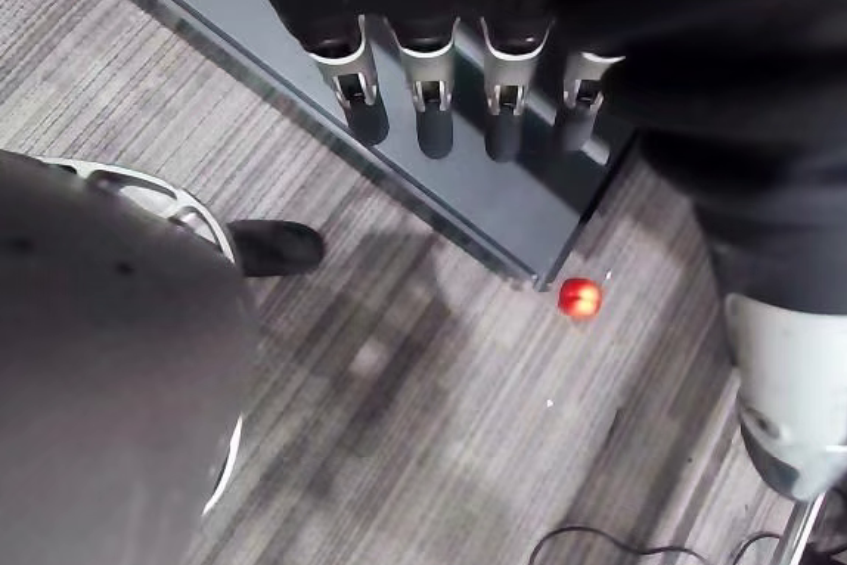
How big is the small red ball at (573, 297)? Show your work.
Physical span ≈ 6.1 cm
Opposite edges: (557, 296), (601, 301)
Span in pixels = √((601 − 557)² + (301 − 296)²) = 44 px
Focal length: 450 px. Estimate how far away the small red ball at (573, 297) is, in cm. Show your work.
Distance = focal length × physical span / span in pixels = 450 × 6.1 / 44 = 62.4 cm
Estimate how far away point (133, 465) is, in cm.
12.5
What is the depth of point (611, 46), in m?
0.068
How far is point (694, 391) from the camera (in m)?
0.747
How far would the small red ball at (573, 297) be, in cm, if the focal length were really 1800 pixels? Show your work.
Distance = focal length × physical span / span in pixels = 1800 × 6.1 / 44 = 249.5 cm
